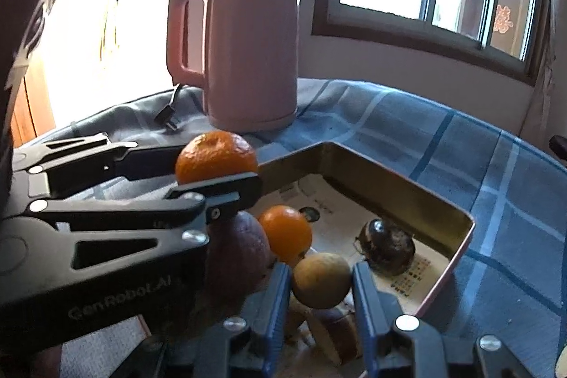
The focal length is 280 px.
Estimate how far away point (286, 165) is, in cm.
22.6
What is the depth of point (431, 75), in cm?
129.2
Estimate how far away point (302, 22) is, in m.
0.945
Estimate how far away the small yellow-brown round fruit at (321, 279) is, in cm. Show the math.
Physical size ≈ 2.4 cm
Opposite edges: (321, 252), (321, 309)
Apparent size = 309 - 252 = 57 px
Distance from the camera = focal length × physical size / apparent size = 280 × 2.4 / 57 = 11.8 cm
